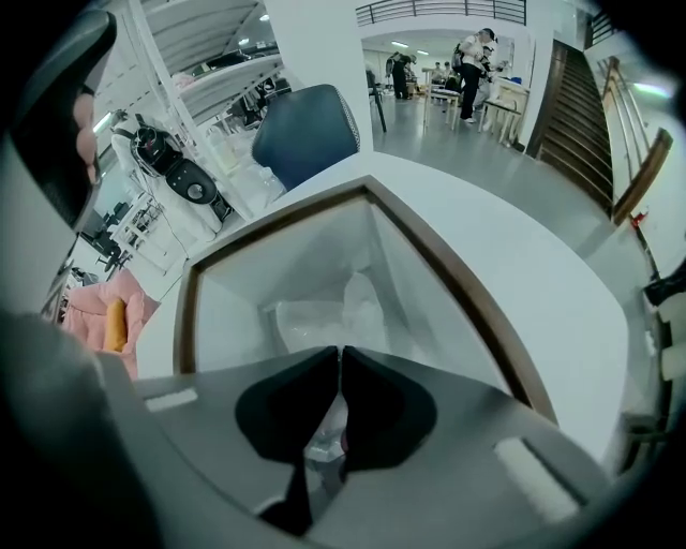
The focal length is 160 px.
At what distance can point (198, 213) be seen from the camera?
4.118 ft

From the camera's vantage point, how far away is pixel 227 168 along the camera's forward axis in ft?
1.855

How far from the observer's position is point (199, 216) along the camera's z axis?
127.5 cm

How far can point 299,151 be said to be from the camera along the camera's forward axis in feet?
1.643

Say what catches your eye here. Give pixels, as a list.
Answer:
- cardboard box (472, 300)
- crumpled clear plastic bag (332, 305)

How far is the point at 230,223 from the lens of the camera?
1443 mm

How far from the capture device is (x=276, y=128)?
45.5cm
